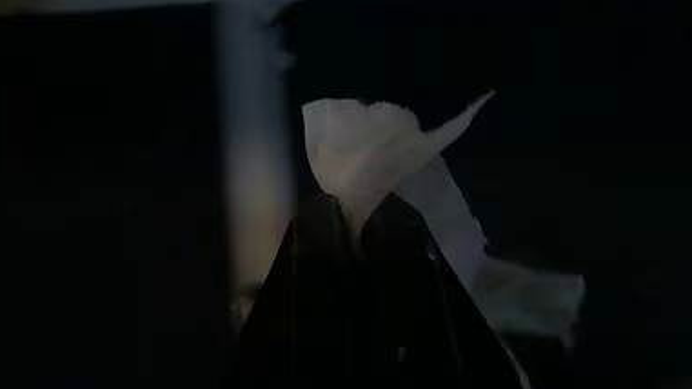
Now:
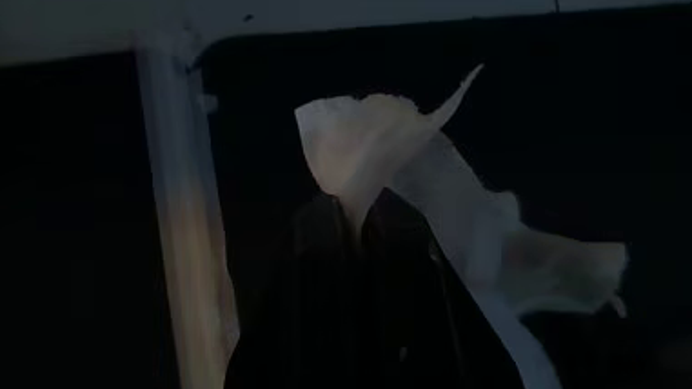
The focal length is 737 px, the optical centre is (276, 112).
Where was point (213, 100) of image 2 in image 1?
[290, 58]
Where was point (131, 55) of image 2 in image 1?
[208, 8]
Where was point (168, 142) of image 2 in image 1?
[243, 96]
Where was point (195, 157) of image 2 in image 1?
[269, 113]
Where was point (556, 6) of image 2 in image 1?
out of view
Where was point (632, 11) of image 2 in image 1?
out of view
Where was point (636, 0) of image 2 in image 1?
out of view
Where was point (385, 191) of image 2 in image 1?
on the gripper
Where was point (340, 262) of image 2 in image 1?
on the gripper
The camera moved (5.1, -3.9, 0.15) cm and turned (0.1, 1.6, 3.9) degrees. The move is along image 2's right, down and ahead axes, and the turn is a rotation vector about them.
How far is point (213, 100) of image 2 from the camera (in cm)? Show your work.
Match in image 1: (290, 58)
Lens distortion: small
Corrected for the turn = (290, 58) rotated by (-0.1, -1.6, -3.9) degrees = (266, 59)
Disparity in x = 266 − 213 = 53 px
Pixels from centre = 266 − 276 = -10 px
Depth = (focal length × move right − pixels from centre × move ahead) ÷ disparity = (737 × 5.1 − (-10) × 0.15) ÷ 53 = (3758.7 − (-1.5)) ÷ 53 = 3760.2 ÷ 53 = 70.9 cm
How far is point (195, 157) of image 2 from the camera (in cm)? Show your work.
Match in image 1: (269, 113)
Lens distortion: small
Corrected for the turn = (269, 113) rotated by (-0.1, -1.6, -3.9) degrees = (249, 115)
Disparity in x = 249 − 195 = 54 px
Pixels from centre = 249 − 276 = -27 px
Depth = (focal length × move right − pixels from centre × move ahead) ÷ disparity = (737 × 5.1 − (-27) × 0.15) ÷ 54 = (3758.7 − (-4.05)) ÷ 54 = 3762.75 ÷ 54 = 69.7 cm
